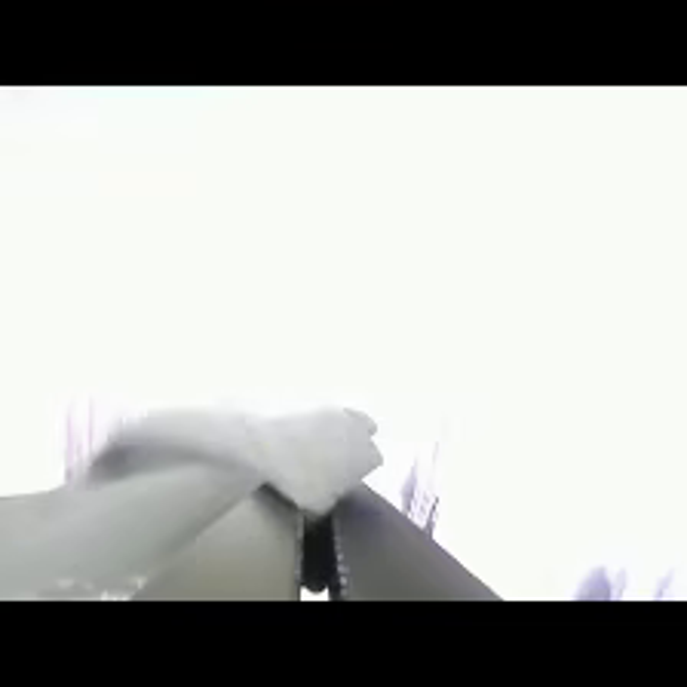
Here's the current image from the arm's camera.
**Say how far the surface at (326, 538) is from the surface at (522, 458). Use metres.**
0.451 m.

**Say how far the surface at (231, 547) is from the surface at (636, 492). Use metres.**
0.495 m.

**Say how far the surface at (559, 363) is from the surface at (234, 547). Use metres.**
0.510 m.

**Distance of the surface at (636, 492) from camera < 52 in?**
Yes.

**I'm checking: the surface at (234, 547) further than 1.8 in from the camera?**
Yes.

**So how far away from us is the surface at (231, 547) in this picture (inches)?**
4.5 in.

